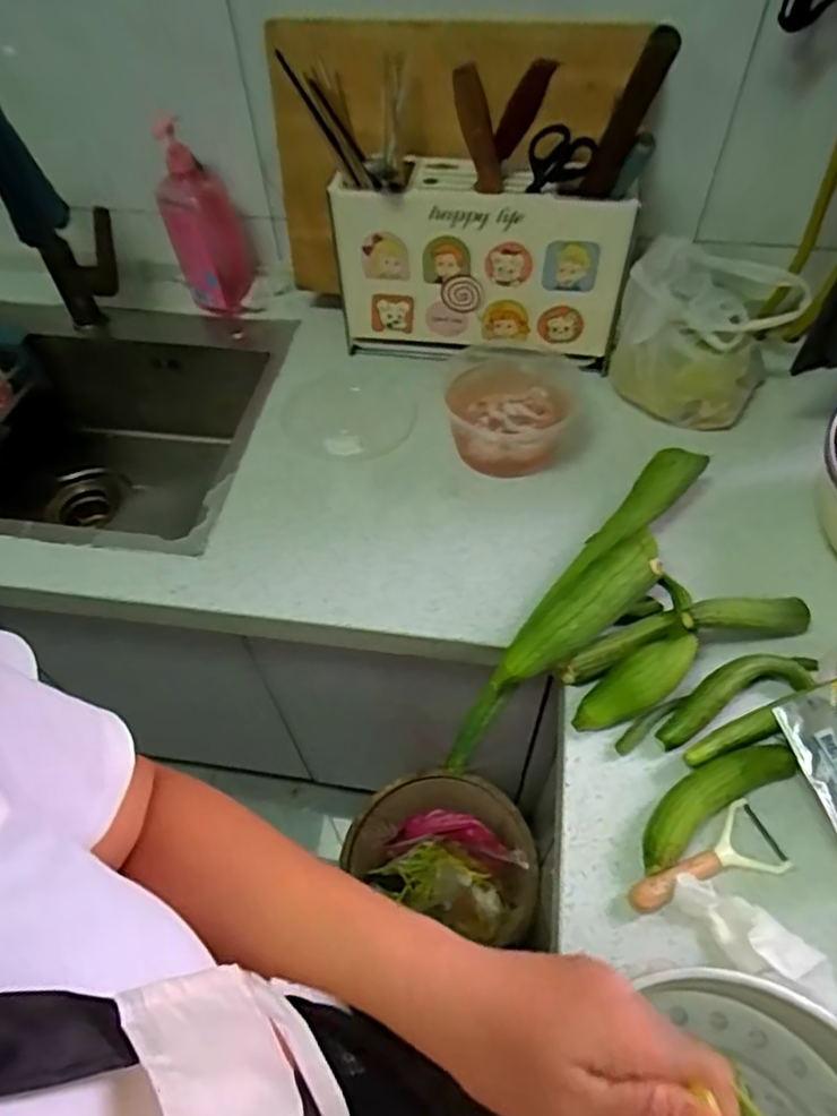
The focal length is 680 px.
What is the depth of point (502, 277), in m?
0.823
